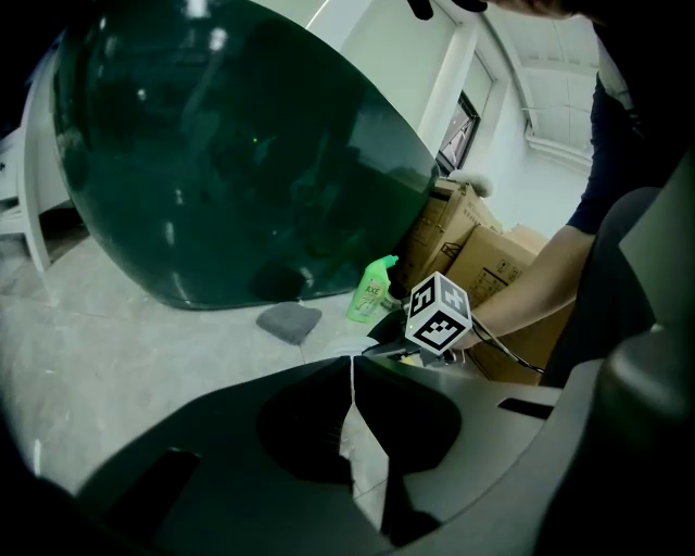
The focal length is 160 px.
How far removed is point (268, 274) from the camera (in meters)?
0.349

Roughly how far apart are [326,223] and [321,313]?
267 millimetres

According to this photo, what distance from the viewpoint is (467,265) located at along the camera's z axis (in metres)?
0.588

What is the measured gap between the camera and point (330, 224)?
0.352 meters

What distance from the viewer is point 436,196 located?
0.558 m

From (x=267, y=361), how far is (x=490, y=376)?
0.736 metres

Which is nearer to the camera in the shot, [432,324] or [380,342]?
[432,324]

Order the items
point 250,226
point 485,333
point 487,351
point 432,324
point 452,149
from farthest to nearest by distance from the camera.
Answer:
point 452,149 → point 487,351 → point 250,226 → point 485,333 → point 432,324

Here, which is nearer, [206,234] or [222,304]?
[206,234]

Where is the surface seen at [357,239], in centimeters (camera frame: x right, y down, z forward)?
(2.4, -10.5, 44.1)

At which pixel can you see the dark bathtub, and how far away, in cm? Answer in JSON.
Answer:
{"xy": [240, 164], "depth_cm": 18.3}

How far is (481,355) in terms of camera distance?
1.613 feet

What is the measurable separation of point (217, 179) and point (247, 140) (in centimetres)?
6.9

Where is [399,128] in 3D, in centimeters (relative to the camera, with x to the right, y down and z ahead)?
(10.1, -30.1, 25.6)

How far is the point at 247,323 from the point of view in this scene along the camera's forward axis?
13.82 inches

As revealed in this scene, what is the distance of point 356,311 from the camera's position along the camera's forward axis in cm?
48.8

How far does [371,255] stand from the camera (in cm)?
54.4

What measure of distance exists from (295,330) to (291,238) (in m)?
0.205
